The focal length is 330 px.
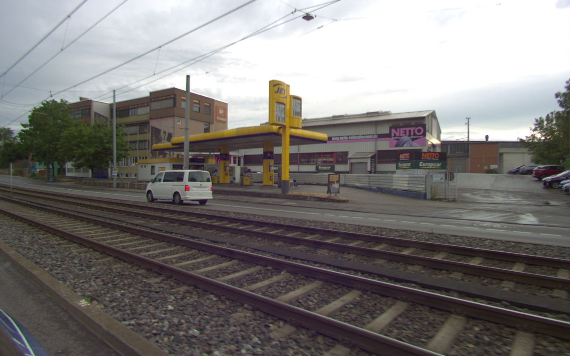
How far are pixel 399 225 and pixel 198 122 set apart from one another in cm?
5713

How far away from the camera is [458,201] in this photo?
2069 centimetres

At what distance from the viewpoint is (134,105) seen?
67.7 m

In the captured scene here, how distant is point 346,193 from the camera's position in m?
27.5

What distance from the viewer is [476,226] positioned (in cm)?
1188

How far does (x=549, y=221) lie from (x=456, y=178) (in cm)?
776

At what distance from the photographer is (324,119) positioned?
202 ft

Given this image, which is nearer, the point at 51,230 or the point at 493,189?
the point at 51,230

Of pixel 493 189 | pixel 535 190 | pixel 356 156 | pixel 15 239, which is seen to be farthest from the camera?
pixel 356 156

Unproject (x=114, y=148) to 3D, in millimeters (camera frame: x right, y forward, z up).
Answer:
(-21550, 41799, 3579)

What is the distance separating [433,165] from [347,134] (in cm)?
2906

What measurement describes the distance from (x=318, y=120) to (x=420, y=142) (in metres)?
21.0

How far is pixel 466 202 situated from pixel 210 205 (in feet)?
50.6

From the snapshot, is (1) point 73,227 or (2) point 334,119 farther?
(2) point 334,119

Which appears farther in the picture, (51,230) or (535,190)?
(535,190)

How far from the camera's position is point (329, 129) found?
175ft

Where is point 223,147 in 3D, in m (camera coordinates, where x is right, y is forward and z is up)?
(-7.04, 37.80, 3.43)

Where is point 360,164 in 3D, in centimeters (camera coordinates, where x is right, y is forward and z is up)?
(1090, 4810, 192)

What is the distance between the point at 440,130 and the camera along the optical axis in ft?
194

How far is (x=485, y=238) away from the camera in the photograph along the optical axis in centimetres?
877

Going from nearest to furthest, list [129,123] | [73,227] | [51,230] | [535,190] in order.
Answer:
[51,230] < [73,227] < [535,190] < [129,123]

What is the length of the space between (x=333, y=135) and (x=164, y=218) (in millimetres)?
42547

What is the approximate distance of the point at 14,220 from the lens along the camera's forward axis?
12.0 m
